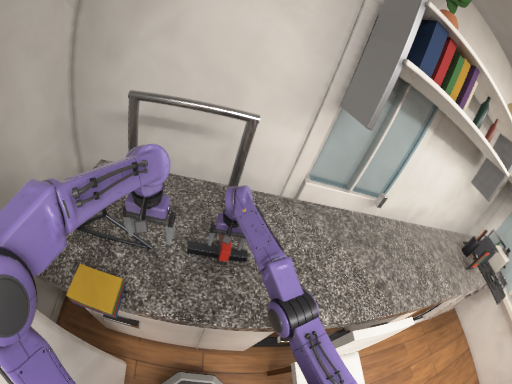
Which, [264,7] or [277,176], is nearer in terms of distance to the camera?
[264,7]

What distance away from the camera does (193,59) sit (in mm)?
885

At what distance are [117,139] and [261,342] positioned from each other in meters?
1.646

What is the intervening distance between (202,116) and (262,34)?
20.73 inches

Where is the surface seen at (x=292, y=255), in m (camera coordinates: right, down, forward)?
(0.152, 0.265, 0.869)

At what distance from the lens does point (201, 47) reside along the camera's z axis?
2.790 feet

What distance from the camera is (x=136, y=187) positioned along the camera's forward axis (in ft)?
0.979

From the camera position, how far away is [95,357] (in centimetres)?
51.3

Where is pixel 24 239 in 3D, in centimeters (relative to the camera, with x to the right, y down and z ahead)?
(-20.6, 4.2, 10.9)

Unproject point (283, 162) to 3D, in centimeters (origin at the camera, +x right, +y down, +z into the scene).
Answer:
(16.6, -17.8, 129.2)

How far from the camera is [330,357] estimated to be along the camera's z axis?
30.9cm

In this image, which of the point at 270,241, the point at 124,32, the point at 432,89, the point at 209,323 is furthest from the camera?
the point at 124,32

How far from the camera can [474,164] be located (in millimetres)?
1338

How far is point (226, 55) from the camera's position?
0.887 meters

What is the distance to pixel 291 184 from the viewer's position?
4.515 ft

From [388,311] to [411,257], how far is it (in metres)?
0.536

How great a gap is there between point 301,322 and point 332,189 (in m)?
1.126

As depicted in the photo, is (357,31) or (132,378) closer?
(357,31)

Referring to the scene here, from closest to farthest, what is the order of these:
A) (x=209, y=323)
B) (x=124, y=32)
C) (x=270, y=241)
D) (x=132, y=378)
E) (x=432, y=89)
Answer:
(x=270, y=241) → (x=209, y=323) → (x=432, y=89) → (x=124, y=32) → (x=132, y=378)

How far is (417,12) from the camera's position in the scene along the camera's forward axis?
1.491 feet

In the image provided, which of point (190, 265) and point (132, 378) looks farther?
point (132, 378)

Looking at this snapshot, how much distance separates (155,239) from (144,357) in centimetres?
100.0

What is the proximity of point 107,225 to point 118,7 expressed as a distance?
1.056 meters
